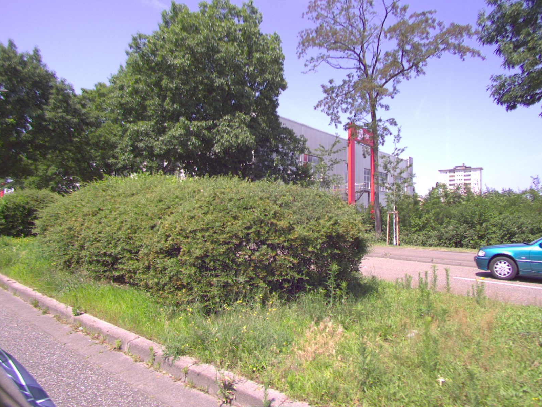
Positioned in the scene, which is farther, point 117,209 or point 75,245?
point 75,245

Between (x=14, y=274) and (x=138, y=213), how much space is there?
4.01 m

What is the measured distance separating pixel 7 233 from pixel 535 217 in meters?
27.1

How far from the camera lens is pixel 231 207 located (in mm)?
4418

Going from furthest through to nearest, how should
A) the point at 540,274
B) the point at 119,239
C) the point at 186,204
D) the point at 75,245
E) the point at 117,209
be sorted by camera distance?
the point at 540,274 → the point at 75,245 → the point at 117,209 → the point at 119,239 → the point at 186,204

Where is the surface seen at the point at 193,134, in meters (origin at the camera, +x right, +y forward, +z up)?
(-4.58, 20.13, 3.93)

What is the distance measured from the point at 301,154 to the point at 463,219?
37.9ft

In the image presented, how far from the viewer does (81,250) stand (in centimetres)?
663

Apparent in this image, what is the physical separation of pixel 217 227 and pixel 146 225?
166 centimetres

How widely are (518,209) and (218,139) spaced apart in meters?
20.6

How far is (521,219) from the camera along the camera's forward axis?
777 inches

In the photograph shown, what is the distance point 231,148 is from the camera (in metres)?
19.7

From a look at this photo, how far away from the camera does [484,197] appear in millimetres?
28965

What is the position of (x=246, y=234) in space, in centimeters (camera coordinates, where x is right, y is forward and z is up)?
(-30, 413, -37)

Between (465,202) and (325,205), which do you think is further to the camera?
(465,202)

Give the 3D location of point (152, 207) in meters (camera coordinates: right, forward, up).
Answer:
(-1.87, 5.41, -0.07)

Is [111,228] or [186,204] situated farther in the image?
[111,228]

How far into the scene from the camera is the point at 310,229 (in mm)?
4110

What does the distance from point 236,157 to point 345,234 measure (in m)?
18.9

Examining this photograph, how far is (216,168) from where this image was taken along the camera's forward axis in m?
27.2

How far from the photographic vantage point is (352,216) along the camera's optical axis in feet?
14.1

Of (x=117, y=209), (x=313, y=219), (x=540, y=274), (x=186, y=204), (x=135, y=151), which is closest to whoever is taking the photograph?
(x=313, y=219)

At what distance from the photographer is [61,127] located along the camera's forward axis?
2961 centimetres
